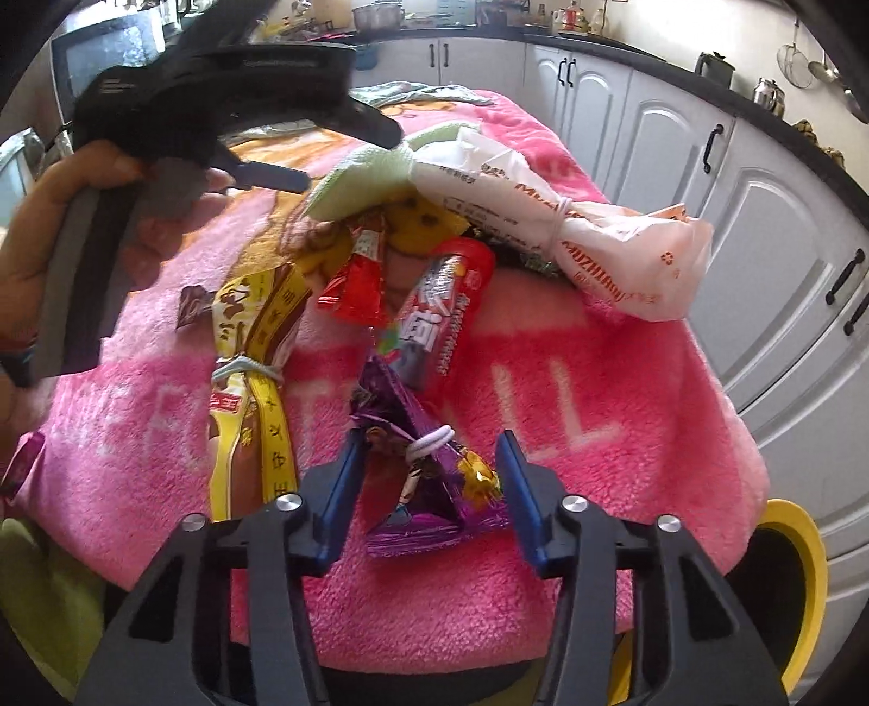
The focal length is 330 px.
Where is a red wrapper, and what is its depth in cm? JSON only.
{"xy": [421, 344], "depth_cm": 12.6}
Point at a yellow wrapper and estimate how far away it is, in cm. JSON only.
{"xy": [258, 310], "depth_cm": 14.0}
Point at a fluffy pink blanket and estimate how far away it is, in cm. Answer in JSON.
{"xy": [608, 398], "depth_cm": 13.7}
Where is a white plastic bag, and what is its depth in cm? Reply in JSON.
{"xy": [644, 263], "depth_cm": 12.4}
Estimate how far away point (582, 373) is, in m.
0.147
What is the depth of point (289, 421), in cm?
13.9
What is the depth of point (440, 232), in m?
0.211
